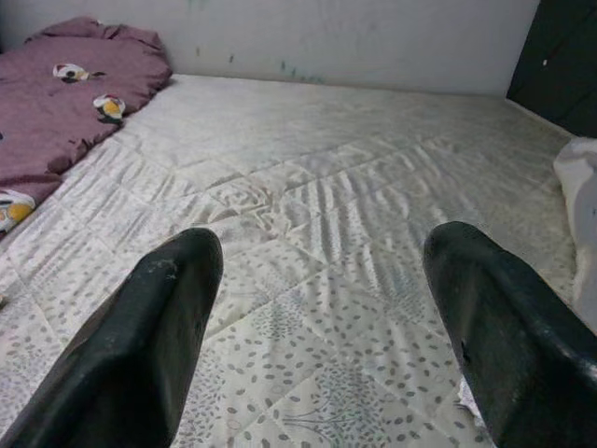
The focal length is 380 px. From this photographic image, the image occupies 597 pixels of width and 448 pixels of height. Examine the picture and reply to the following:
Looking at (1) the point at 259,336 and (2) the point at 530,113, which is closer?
(1) the point at 259,336

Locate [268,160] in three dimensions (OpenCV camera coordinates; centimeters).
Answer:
(-6.6, -13.3, 77.2)

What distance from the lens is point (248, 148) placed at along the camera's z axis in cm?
81.4

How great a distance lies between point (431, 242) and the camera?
3.97 inches

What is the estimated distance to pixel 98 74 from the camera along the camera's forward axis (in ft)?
3.51

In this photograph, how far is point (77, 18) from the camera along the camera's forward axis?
121.3 cm

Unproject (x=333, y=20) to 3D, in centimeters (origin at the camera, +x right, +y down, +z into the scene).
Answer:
(11.0, -68.7, 125.8)

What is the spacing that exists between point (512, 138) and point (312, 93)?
602 millimetres

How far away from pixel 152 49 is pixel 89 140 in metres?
0.58

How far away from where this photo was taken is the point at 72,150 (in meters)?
0.71

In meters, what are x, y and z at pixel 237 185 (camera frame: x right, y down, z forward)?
(-0.112, -0.072, 0.675)

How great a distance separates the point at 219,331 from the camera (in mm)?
399

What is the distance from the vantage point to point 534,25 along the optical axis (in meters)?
1.23

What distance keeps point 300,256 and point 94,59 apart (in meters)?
1.00

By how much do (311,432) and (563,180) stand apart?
2.099 feet

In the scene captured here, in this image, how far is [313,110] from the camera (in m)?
1.07

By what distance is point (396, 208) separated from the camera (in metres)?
0.65

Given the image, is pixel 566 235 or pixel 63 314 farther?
pixel 566 235

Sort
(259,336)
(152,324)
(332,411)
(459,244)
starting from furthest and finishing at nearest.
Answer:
(259,336) > (332,411) > (459,244) > (152,324)

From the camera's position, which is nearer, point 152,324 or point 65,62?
point 152,324

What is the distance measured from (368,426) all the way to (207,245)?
29.9 centimetres

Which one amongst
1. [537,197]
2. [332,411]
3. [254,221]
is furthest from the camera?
[537,197]

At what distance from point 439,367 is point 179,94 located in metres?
1.01
